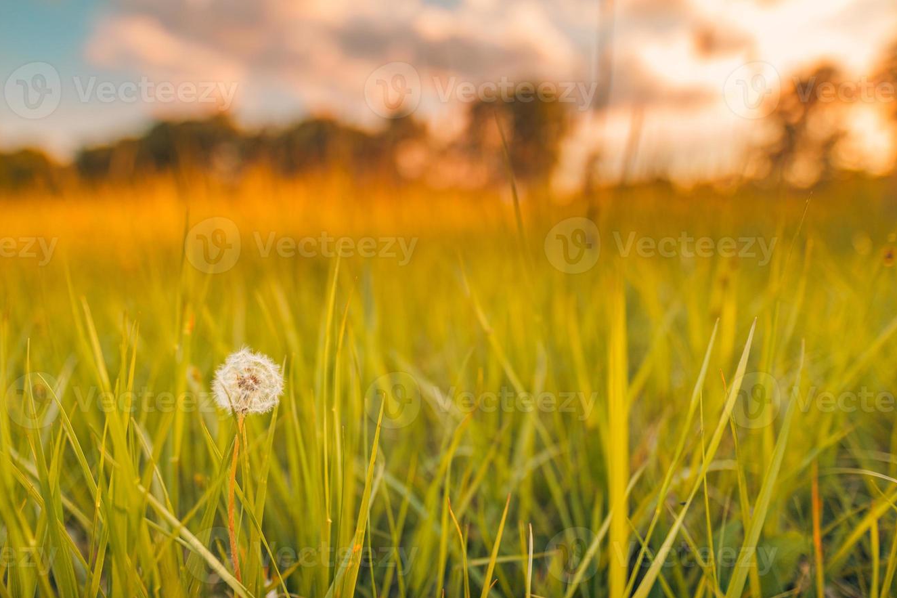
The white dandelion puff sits 33.6 centimeters from the camera.
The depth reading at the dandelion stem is 32.9 centimeters.
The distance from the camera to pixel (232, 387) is 33.0 centimeters.
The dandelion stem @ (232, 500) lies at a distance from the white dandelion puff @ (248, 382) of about 6.4 centimeters.
